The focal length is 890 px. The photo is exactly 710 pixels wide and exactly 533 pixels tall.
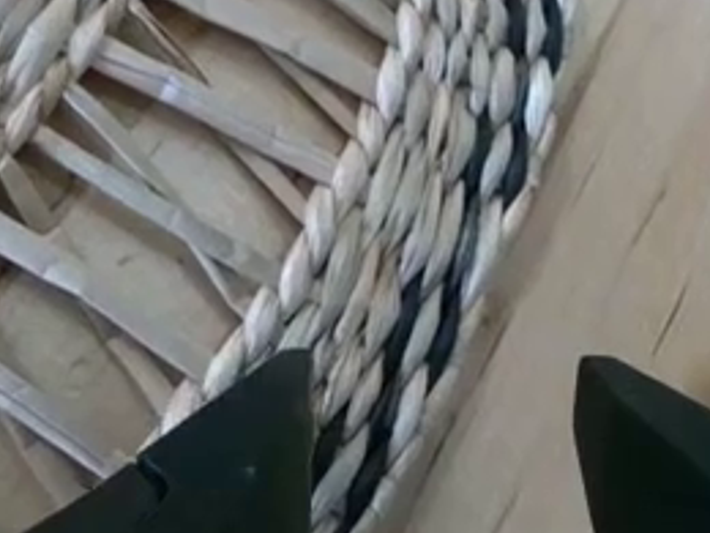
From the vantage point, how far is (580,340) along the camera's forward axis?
5.53 inches

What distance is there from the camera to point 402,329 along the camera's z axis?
12.3 cm

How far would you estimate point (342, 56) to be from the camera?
129 millimetres

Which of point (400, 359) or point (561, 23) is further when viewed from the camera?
point (561, 23)

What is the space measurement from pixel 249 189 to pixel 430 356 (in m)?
0.034

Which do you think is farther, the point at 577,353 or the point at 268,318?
the point at 577,353

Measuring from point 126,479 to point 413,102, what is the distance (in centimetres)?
7.8

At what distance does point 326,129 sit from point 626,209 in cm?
5.7

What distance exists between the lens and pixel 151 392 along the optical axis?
0.109 meters

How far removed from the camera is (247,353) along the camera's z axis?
113 mm

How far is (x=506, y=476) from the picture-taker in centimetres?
13.0

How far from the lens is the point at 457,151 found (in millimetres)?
132

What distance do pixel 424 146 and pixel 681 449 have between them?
2.57 inches

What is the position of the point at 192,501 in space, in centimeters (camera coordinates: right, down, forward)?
(-1.2, 1.8, 6.8)

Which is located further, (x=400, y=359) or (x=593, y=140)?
(x=593, y=140)

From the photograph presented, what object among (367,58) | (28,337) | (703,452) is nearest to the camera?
(703,452)

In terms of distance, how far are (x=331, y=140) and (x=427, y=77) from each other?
1.9 cm

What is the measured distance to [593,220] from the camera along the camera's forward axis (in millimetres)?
147

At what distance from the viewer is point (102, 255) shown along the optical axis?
0.362ft

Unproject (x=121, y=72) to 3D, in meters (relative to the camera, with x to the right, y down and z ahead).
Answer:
(-0.030, -0.025, 0.114)

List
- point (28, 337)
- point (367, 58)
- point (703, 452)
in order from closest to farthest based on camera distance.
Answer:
point (703, 452)
point (28, 337)
point (367, 58)

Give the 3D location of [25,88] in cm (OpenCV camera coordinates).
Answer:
(-4.1, -2.2, 11.0)
